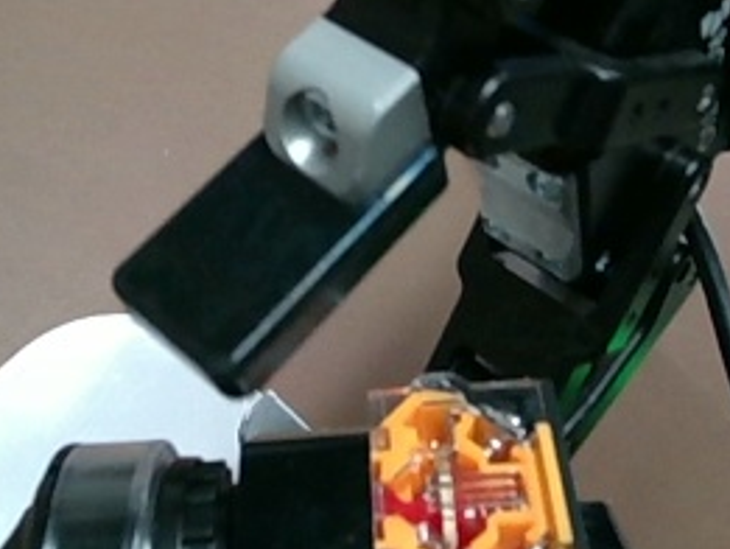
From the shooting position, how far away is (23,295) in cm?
62.4

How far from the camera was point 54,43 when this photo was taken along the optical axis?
2.212 ft

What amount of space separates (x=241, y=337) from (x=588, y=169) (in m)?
0.089

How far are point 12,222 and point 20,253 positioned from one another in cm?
1.9

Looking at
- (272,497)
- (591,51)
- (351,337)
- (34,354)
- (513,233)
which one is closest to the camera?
(272,497)

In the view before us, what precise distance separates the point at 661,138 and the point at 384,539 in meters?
0.108

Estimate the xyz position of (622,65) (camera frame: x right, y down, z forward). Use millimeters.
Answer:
(42, -34, 173)

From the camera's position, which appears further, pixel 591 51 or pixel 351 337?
pixel 351 337

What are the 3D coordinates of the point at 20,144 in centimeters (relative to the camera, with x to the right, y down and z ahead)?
(-20.6, -7.9, 64.8)

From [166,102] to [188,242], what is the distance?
0.554 m

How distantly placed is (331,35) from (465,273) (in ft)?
0.418

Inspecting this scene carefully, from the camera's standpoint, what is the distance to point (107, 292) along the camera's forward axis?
643 mm

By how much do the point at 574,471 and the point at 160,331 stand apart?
1.985ft

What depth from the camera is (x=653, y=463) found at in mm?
747

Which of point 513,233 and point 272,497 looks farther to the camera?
point 513,233

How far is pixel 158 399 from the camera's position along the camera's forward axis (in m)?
0.479

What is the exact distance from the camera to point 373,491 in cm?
13.5

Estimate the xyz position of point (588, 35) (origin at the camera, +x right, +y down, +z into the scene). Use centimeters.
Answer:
(3.7, -3.9, 17.5)

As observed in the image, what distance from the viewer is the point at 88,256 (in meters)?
0.644

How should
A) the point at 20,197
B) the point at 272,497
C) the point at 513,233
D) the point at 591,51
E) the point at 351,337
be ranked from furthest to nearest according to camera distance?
the point at 351,337, the point at 20,197, the point at 513,233, the point at 591,51, the point at 272,497

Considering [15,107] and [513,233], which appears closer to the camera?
[513,233]

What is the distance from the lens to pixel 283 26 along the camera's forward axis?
0.741 metres

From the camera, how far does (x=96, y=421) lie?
18.39 inches
